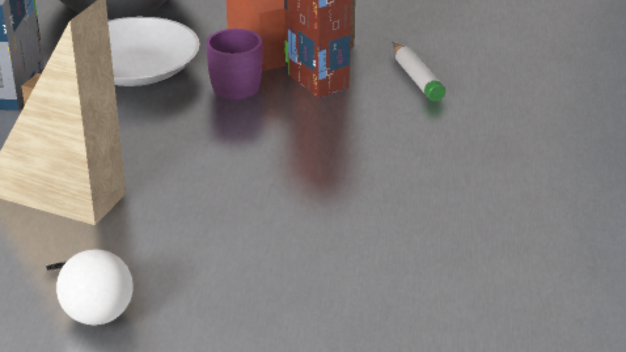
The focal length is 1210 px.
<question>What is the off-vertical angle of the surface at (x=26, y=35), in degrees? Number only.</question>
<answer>0</answer>
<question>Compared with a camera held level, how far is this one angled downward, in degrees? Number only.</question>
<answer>35</answer>
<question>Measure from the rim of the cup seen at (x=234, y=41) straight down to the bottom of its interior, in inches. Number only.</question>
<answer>1.6</answer>
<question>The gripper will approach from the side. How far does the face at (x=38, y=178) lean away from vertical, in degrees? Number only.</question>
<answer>0</answer>
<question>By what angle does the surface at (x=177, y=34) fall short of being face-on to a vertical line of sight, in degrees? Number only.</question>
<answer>48</answer>
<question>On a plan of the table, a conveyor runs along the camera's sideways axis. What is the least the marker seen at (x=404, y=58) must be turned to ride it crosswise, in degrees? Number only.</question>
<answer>19</answer>
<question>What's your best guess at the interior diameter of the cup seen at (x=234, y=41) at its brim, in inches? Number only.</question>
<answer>1.6</answer>
